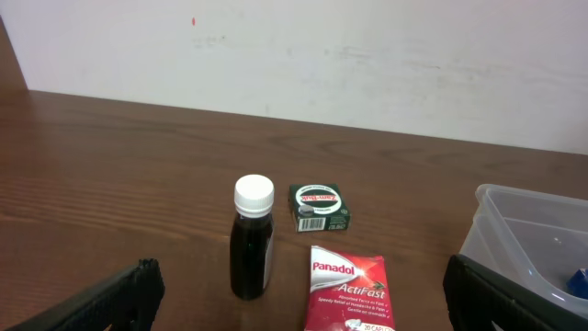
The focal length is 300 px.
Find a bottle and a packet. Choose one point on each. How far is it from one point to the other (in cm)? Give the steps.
Bottle: pixel (252, 233), depth ≈ 22.9 cm
Packet: pixel (350, 307), depth ≈ 23.4 cm
Offset across the image ≈ 9.7 cm
Depth offset = 23.4 - 22.9 = 0.5 cm
Distance = √(offset across the image² + depth offset²) = √(9.7² + 0.5²) = 9.7 cm
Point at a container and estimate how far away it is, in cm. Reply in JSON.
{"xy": [527, 235], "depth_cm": 31.3}
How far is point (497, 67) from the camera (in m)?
0.53
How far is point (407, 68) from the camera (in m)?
0.54
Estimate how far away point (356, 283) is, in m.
0.25
